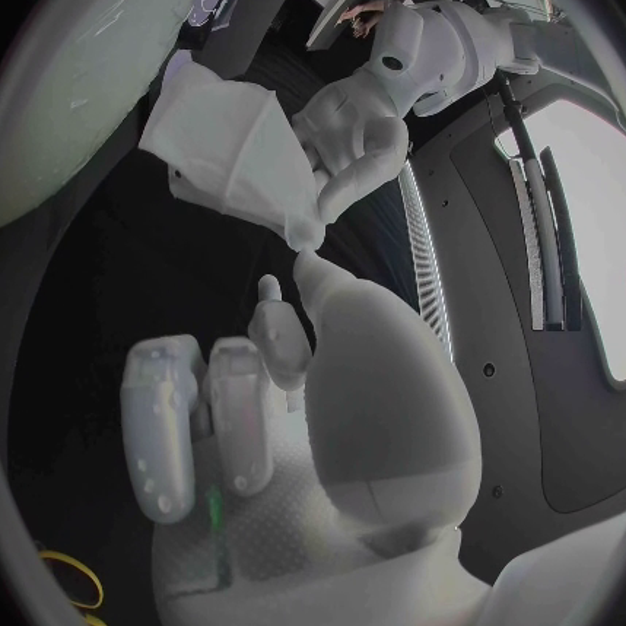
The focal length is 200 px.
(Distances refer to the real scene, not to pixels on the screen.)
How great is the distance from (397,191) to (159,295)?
2430 millimetres

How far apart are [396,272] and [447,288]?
524 millimetres

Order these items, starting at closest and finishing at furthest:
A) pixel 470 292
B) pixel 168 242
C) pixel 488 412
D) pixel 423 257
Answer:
pixel 168 242 < pixel 488 412 < pixel 470 292 < pixel 423 257

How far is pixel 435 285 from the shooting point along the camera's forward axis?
4.988 ft

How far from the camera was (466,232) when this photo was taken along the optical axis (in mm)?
1384

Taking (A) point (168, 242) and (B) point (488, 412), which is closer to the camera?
(A) point (168, 242)

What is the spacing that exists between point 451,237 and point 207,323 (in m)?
1.97

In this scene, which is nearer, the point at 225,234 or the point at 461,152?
the point at 225,234

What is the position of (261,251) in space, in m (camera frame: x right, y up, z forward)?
(-0.182, 0.175, 0.677)

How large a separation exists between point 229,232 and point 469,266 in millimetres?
1722

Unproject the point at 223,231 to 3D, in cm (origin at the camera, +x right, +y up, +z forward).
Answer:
(-29.5, 21.7, 59.4)

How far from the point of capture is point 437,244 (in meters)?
1.64

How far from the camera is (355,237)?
44.92 inches

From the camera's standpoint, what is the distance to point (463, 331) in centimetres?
122.7

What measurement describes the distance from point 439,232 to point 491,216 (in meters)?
0.52

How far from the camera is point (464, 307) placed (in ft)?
4.15

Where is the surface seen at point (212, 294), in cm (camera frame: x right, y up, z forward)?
(-29.1, 4.5, 52.6)

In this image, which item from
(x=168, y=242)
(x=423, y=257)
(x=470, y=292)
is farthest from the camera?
(x=423, y=257)

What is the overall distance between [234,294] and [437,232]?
6.331 ft

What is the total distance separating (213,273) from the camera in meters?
0.54

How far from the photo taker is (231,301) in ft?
1.84

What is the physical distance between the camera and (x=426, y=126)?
190.5cm

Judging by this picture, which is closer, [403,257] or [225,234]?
[225,234]
